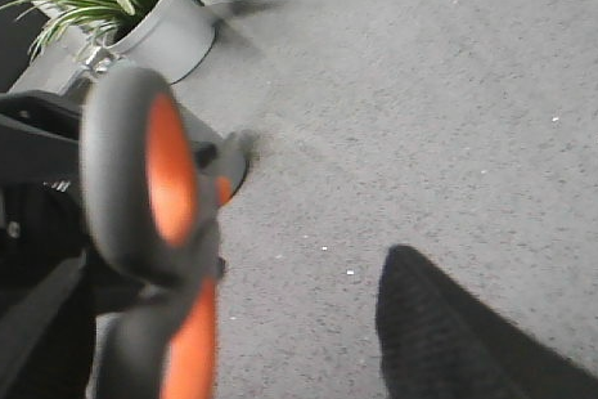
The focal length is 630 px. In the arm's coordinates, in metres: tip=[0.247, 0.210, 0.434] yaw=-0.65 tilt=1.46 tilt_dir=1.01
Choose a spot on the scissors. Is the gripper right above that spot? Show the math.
Scissors: at (151, 205)
Going straight down, the gripper lands at: (241, 298)
Error right in the image: about 0.001 m
Error up in the image: about 0.002 m
Image right, in the arm's axes = (cos(yaw), sin(yaw)) = (cos(-0.65), sin(-0.65)) = (0.796, -0.605)
Image up, in the arm's axes = (-sin(yaw), cos(yaw)) = (0.605, 0.796)
Move = error right * image right + error up * image up = 0.001 * (0.796, -0.605) + 0.002 * (0.605, 0.796) = (0.002, 0.001) m
Target = tip + move = (0.247, 0.210) + (0.002, 0.001) = (0.249, 0.211) m
Length of the move = sqrt(0.002^2 + 0.001^2) = 0.002 m
Lined up (within 0.02 m)? 0.002 < 0.02, so yes
